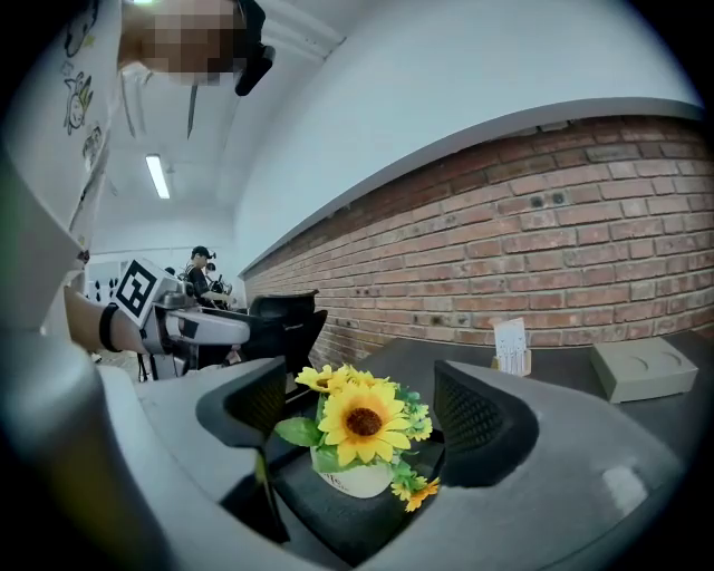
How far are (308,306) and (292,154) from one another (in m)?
1.063

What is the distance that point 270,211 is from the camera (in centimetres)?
134.3

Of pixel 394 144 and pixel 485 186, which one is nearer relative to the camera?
pixel 485 186

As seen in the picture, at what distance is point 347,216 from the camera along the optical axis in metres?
0.872

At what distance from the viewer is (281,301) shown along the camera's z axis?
0.661m

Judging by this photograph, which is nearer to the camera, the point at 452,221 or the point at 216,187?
the point at 452,221

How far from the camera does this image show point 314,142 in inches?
32.10

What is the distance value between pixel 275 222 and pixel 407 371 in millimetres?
1387

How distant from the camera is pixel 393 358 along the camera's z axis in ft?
1.739

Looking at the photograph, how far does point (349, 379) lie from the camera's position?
0.192m

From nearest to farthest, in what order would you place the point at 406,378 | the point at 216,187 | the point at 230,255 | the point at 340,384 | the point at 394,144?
the point at 340,384 < the point at 406,378 < the point at 394,144 < the point at 216,187 < the point at 230,255

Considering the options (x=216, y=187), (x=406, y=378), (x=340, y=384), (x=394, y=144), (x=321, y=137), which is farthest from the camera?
(x=216, y=187)

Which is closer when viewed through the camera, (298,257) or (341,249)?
(341,249)

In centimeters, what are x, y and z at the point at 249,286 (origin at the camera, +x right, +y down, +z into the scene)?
(-208.3, 13.3, 293.6)

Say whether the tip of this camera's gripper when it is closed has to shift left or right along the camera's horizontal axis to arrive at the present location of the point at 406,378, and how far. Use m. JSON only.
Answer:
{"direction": "right", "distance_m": 0.138}

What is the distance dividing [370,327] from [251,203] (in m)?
2.139

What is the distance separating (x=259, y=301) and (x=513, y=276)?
35.68 inches

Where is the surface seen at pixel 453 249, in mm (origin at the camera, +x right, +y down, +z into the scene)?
(326, -102, 526)

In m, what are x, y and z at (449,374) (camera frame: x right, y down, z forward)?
(0.042, 0.044, 0.067)

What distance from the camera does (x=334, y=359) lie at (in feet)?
3.580

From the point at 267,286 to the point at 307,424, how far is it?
2175mm

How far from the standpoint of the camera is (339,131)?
66.2 cm

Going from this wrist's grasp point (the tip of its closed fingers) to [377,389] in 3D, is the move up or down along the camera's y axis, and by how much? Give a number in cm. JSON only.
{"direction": "down", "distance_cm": 7.1}

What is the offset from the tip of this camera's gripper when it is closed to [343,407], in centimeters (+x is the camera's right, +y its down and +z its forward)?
(-0.7, 7.5, 3.8)

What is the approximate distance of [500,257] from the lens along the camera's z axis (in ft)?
1.389

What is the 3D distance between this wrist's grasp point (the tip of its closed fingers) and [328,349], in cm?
113.0

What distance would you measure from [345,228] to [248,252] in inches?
73.19
